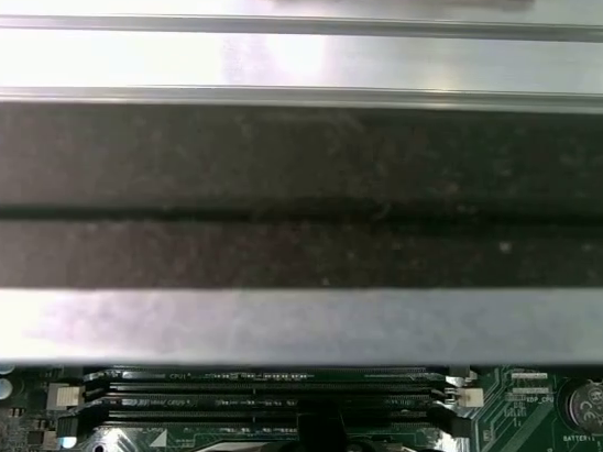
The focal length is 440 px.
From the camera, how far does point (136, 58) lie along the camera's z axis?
22.3 centimetres

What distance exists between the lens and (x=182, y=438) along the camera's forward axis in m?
0.164

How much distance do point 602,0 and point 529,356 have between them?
28.8 cm

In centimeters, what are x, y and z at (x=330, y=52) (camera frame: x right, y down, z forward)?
(1.5, -9.0, 22.7)

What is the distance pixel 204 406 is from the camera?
0.545 feet

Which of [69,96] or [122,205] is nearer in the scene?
[122,205]

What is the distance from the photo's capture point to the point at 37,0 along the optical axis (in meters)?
0.225

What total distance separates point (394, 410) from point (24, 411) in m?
0.143

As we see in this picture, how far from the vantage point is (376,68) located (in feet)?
0.746

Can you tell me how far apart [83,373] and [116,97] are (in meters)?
0.137

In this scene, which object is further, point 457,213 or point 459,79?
point 459,79

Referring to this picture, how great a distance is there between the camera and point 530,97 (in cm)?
22.9

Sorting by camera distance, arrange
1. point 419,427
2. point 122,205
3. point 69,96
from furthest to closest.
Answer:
point 69,96 → point 419,427 → point 122,205

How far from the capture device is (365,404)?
0.548 feet

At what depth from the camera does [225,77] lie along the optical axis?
0.223 metres

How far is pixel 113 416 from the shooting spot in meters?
0.164

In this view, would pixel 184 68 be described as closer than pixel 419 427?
No

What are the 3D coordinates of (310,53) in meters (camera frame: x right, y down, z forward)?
(0.005, -0.089, 0.227)

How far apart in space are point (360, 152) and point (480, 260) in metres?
0.012

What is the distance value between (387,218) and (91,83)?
23.1 centimetres

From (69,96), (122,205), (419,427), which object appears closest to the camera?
(122,205)

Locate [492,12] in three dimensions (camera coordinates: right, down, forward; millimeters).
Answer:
(102, -114, 233)

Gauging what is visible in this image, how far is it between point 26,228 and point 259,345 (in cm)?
1.8
